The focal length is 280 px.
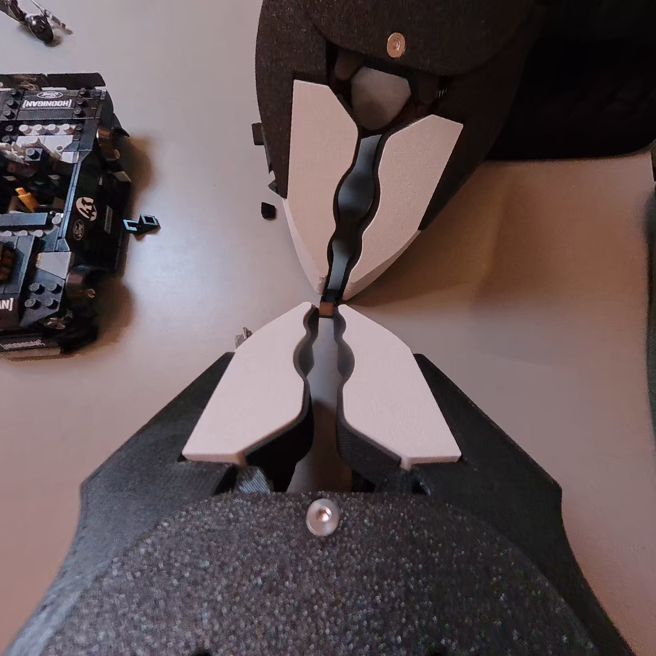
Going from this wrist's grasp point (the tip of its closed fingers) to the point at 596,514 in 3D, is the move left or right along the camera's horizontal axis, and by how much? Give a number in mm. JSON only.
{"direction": "right", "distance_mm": 136}

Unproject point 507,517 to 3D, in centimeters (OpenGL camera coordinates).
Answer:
(3.5, -3.7, -5.3)

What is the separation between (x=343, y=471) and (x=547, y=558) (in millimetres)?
104

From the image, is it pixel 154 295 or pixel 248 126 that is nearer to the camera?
pixel 154 295

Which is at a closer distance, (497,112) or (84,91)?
(497,112)

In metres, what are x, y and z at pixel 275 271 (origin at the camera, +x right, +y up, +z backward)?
(-0.033, 0.035, -0.171)

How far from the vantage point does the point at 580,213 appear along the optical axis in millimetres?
184

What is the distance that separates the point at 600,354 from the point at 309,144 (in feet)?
0.639

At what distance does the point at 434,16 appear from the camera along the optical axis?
86 mm

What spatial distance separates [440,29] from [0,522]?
0.901 feet

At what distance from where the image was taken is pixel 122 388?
0.494ft

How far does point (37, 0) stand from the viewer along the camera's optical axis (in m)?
0.228

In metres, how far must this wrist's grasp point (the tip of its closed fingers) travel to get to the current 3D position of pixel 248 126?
0.158

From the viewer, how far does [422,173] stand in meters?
0.114

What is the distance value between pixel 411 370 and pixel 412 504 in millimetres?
43

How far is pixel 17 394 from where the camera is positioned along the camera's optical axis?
0.149 metres

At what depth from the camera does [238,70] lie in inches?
8.39

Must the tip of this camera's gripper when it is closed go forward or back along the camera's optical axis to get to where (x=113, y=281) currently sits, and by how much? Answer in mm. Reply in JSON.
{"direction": "forward", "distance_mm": 23}

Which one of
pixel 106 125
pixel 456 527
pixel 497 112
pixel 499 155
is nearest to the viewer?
pixel 456 527

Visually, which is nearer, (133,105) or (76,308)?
(76,308)

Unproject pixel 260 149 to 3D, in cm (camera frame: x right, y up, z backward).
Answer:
(-4.8, 12.6, -19.4)

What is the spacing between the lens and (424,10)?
85mm

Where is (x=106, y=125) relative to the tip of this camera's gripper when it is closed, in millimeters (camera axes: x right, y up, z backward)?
(-133, 114, -24)

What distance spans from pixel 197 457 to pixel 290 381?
3.1 centimetres

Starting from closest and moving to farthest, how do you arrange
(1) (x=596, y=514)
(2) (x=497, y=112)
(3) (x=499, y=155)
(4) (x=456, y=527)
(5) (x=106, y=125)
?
(4) (x=456, y=527) → (2) (x=497, y=112) → (1) (x=596, y=514) → (5) (x=106, y=125) → (3) (x=499, y=155)

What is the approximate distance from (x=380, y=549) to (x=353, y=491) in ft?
0.343

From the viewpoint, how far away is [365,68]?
0.110 meters
